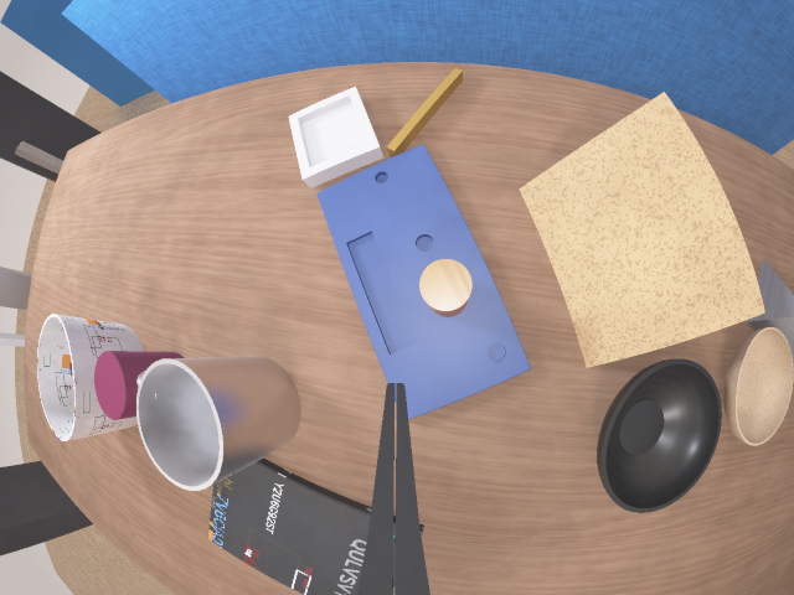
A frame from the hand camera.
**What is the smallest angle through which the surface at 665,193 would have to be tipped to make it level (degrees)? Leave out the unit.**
46

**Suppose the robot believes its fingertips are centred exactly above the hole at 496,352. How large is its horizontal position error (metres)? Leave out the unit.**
0.055

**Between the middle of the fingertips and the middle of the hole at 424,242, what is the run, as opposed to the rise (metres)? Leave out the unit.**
0.090

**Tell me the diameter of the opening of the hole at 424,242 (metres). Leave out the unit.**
0.013

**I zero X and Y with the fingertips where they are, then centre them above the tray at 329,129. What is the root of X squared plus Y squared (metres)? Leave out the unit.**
0.212

